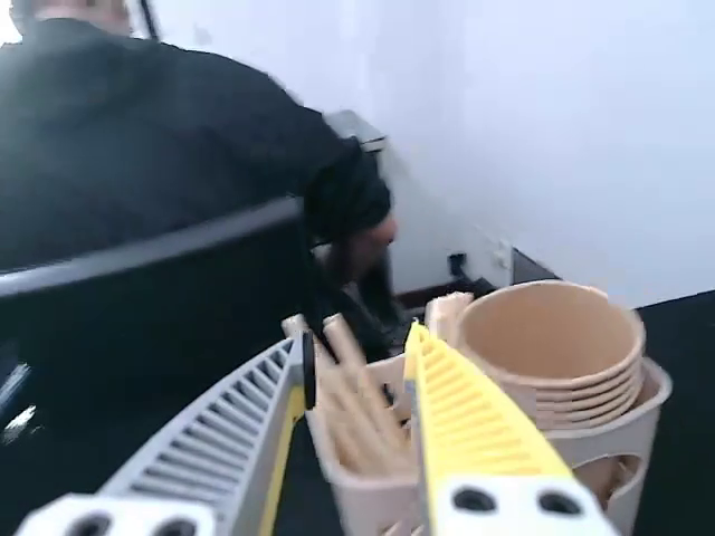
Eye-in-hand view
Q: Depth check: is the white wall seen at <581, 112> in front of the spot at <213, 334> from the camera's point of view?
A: No
